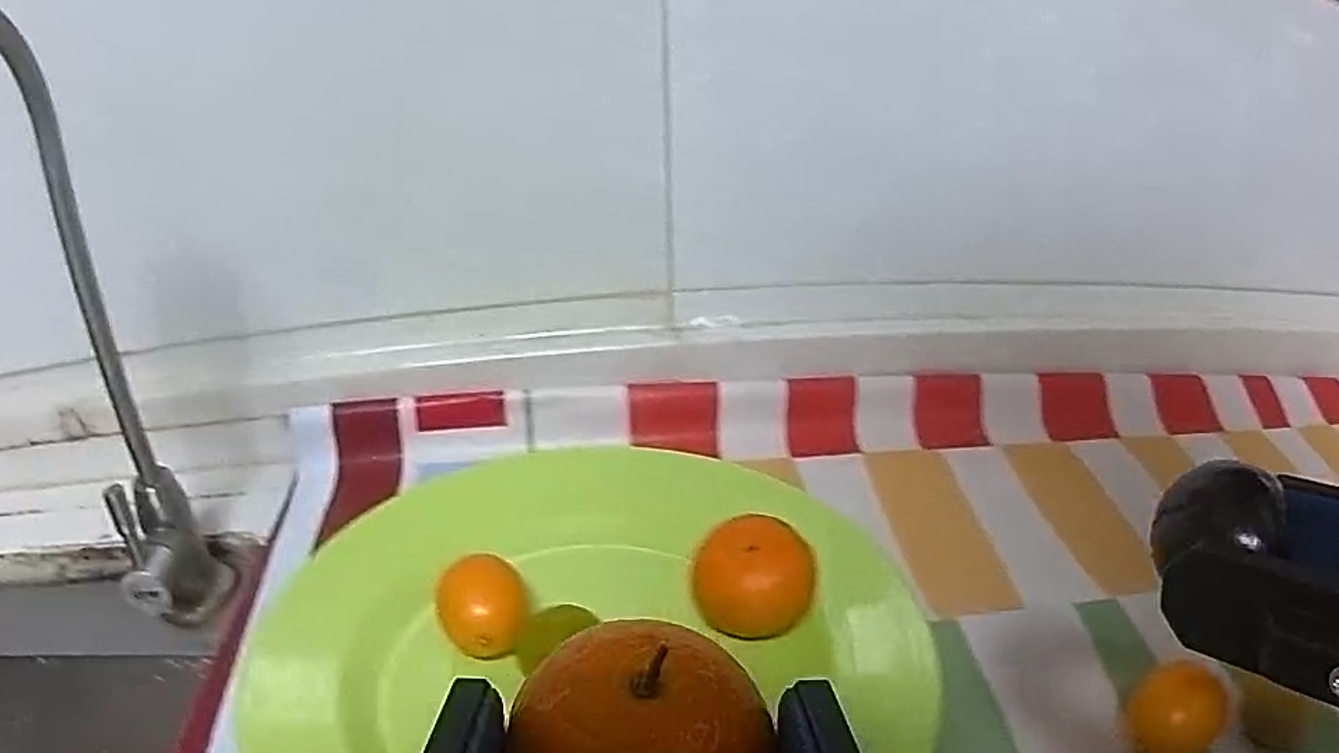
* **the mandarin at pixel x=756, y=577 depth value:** 10.5 inches
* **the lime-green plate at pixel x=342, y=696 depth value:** 10.1 inches
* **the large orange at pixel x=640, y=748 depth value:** 4.4 inches
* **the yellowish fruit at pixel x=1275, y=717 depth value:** 8.7 inches
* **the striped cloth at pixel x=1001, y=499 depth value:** 13.8 inches
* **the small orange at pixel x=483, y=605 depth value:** 10.5 inches
